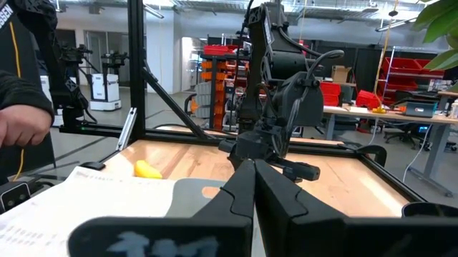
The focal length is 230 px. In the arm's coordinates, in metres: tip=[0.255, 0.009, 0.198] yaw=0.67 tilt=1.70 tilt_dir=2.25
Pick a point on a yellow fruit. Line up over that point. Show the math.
Yellow fruit: pixel (145, 171)
Going straight down, the gripper lands: below the picture
Offset right in the picture ≈ -0.179 m
Offset up in the picture ≈ 0.347 m
Picture right, in the arm's axes = (cos(yaw), sin(yaw)) = (cos(0.67), sin(0.67)) = (0.784, 0.621)
Picture up, in the arm's axes = (-sin(yaw), cos(yaw)) = (-0.621, 0.784)
Move = offset right · picture right + offset up · picture up = -0.179 · (0.784, 0.621) + 0.347 · (-0.621, 0.784) = (-0.356, 0.161) m
Goal = tip + move = (0.255, 0.009) + (-0.356, 0.161) = (-0.101, 0.170) m
Length of the move = √((-0.356)² + 0.161²) = 0.391 m
Lined up before moving (within 0.02 m)? 0.391 ≥ 0.02, so no
